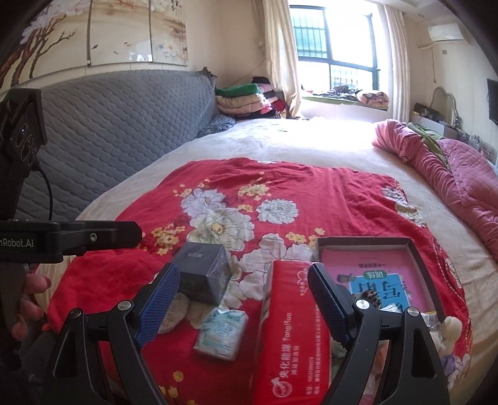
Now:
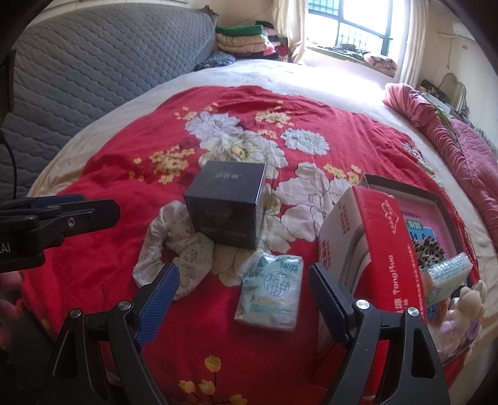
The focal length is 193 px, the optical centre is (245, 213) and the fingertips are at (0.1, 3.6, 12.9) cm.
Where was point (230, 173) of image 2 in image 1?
[197, 253]
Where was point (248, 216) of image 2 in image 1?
[206, 283]
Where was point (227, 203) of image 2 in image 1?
[191, 275]
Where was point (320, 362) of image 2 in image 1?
[253, 384]
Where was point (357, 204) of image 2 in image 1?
[272, 275]
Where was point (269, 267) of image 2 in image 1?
[218, 317]
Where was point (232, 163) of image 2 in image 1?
[203, 243]
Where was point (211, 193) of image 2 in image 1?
[182, 268]
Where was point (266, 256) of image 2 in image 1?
[219, 310]
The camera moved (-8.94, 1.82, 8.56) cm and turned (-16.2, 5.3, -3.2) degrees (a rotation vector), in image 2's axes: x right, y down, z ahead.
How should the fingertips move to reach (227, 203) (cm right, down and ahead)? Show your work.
In image 1: (191, 275)
Lens distortion: too large to triangulate
Estimated depth ≈ 18.1 cm
Right of the camera = (x - centre x) * depth / focal length = (227 - 245) * 18.1 / 193 = -1.7 cm
Down from the camera = (y - centre y) * depth / focal length = (203 - 213) * 18.1 / 193 = -0.9 cm
Offset = (right, down, depth) - fingertips = (-1.7, -0.9, 18.1) - (0.1, 3.6, 12.9) = (-1.8, -4.5, 5.2) cm
If I closed now, would that point be between the fingertips? no
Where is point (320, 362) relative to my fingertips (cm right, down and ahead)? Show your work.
In image 1: (253, 384)
Lens distortion: too large to triangulate
Estimated depth ≈ 12.4 cm
Right of the camera ≈ 6.7 cm
Down from the camera ≈ 13.3 cm
Offset = (right, down, depth) - fingertips = (6.7, 13.3, 12.4) - (0.1, 3.6, 12.9) = (6.6, 9.7, -0.5) cm
If I closed now, would that point be between the fingertips? no
